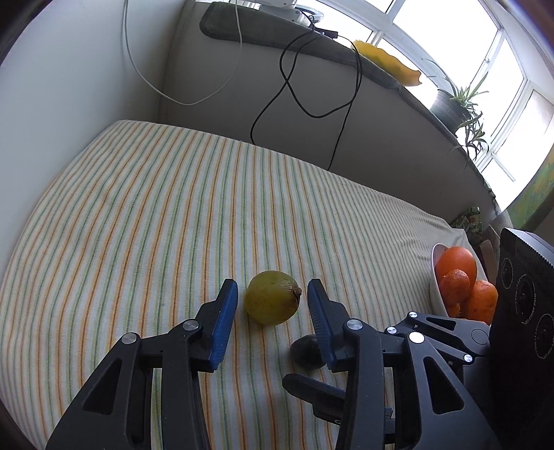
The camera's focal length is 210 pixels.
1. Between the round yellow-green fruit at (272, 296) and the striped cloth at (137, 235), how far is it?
100 millimeters.
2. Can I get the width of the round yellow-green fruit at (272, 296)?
32 millimeters.
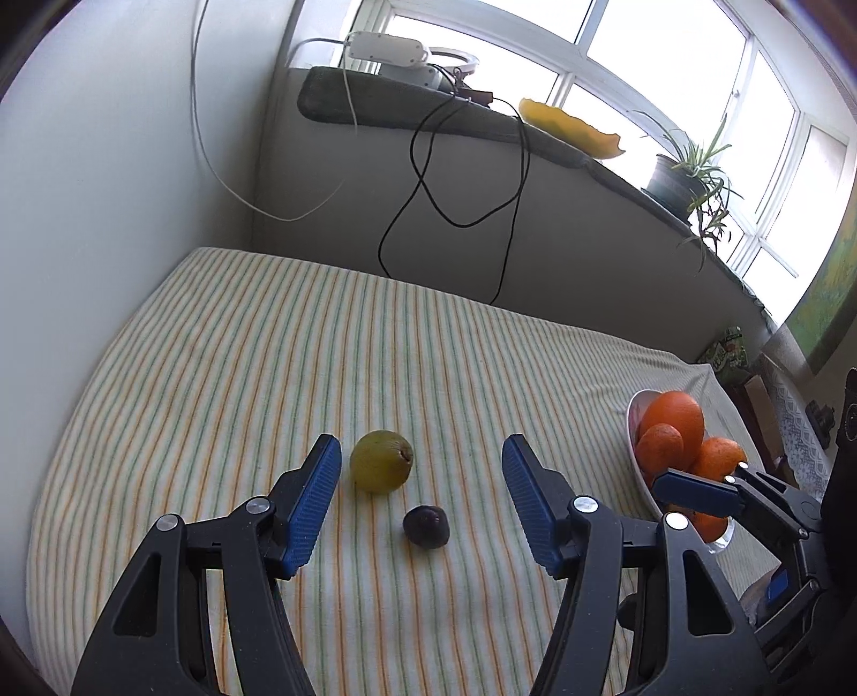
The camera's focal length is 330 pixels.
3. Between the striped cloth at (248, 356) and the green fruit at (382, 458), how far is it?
117 millimeters.
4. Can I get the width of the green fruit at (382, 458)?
31 millimeters.
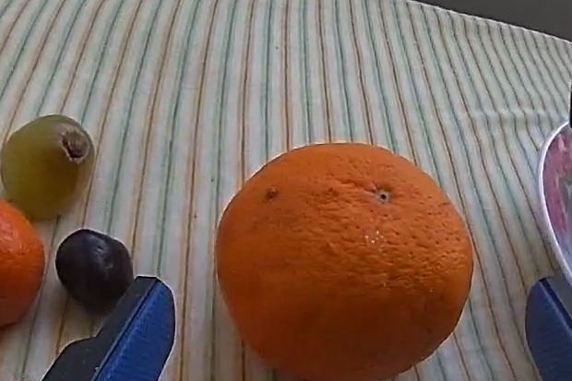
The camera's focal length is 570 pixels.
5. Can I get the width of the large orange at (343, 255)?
67 millimeters.
